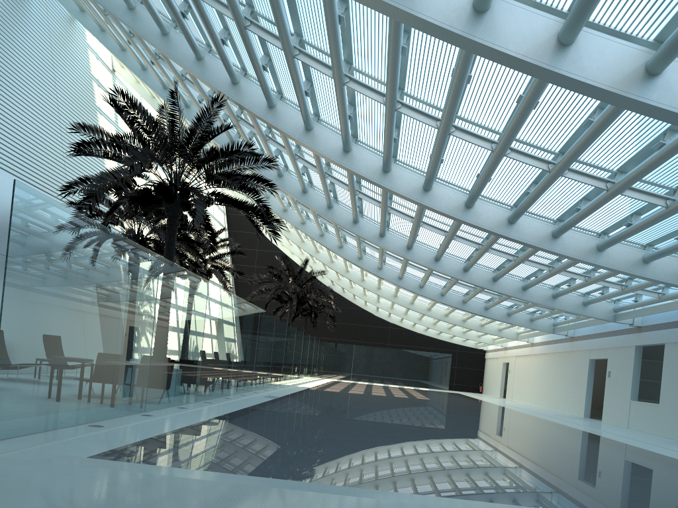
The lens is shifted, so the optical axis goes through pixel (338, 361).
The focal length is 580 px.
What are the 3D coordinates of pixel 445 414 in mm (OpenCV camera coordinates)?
(3172, 1576, 17122)

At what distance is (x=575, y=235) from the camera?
12.1m

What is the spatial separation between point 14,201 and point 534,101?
243 inches

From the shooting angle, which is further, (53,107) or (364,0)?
(53,107)

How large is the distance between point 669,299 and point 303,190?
10.9m

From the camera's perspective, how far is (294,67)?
9843 millimetres

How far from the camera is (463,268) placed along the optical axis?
18.2 m

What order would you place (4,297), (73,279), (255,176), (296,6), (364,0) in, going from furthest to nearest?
(255,176), (296,6), (73,279), (364,0), (4,297)

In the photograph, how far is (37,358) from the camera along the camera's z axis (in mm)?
6440

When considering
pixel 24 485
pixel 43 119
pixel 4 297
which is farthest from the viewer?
pixel 43 119

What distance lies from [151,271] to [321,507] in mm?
6234

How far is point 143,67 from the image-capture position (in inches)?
738

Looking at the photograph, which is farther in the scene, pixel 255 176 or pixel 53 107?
pixel 53 107

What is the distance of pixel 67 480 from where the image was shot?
14.9ft

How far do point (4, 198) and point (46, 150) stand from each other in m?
3.45

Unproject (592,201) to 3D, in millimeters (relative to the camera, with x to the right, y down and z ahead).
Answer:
(4332, -2738, 9874)

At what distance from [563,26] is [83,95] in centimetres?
2118

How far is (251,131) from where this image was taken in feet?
56.4

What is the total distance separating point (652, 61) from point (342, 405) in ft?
38.9

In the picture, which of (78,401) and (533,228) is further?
(533,228)

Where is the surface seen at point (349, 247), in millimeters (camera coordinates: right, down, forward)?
(436, -4861, 24535)

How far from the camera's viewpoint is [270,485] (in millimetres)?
5205

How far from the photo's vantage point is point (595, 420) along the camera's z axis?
2100cm
